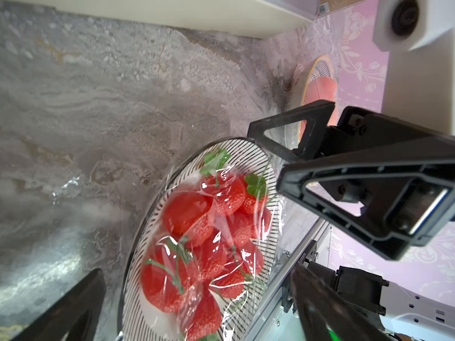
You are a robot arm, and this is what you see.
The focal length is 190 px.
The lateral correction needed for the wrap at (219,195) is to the right.
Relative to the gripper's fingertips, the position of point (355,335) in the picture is lower.
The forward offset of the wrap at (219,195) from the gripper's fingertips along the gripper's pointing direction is 69 millimeters.
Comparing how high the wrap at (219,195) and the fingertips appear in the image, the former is higher.
